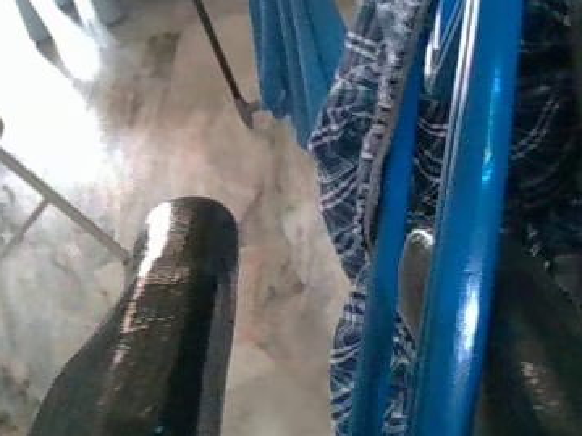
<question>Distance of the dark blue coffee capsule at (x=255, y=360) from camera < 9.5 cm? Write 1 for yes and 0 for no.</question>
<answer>I can't tell, because I don't see any dark blue coffee capsule.</answer>
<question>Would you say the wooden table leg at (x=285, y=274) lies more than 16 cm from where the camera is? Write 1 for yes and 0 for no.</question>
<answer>There isn't a wooden table leg in this view.</answer>
<question>Measure how much further back the point at (x=311, y=252) is relative to the blue bar at (x=469, y=225). Report lengths in centimetres.</question>
<answer>108.7 cm.</answer>
<question>Depth of the point at (x=55, y=306) from the viewer in centimetres?</question>
<answer>119.7 cm.</answer>
